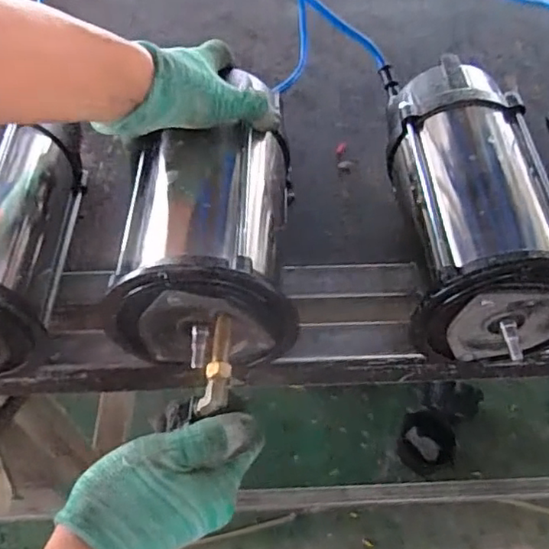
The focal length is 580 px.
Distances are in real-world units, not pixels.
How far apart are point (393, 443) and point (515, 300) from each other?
0.96 meters

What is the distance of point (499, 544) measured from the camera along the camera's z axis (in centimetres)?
114.2

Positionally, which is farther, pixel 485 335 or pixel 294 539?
pixel 294 539

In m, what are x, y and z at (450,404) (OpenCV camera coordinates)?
(0.391, 0.289, 1.244)

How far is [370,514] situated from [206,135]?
3.228ft

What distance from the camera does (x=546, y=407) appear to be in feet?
4.38

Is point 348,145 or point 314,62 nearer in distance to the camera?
point 348,145

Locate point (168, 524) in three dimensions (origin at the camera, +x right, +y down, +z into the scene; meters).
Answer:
(-0.060, 0.142, 0.328)

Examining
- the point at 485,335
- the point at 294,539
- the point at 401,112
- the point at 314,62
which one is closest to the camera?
the point at 485,335

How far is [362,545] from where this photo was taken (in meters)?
1.16

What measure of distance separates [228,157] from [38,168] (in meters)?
0.19

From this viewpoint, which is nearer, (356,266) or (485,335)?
(485,335)

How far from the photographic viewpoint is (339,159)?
63.2 centimetres

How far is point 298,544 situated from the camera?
1.17 meters

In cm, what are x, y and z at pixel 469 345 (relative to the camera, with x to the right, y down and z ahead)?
(15.8, 5.8, 45.6)

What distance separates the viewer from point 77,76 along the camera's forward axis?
0.38 meters

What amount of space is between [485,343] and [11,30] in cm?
38.8

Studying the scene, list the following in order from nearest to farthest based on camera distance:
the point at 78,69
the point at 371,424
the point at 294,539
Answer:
the point at 78,69, the point at 294,539, the point at 371,424

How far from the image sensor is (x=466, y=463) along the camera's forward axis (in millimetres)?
1218

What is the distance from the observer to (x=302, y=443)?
1.29m

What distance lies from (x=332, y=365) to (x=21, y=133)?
329 mm

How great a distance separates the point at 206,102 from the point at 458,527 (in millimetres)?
1060

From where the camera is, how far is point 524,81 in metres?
0.71
